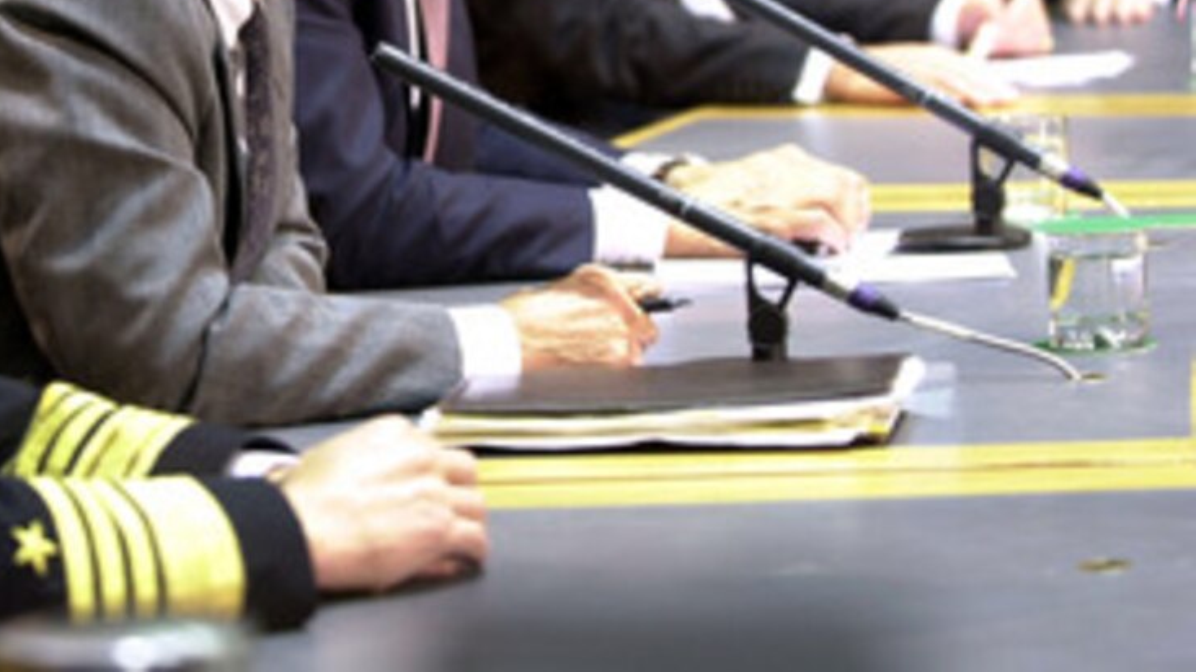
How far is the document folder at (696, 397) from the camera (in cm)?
358.7
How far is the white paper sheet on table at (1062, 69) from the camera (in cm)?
685.6
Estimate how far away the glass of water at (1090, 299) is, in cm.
404.7
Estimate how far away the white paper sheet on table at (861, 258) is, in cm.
470.5
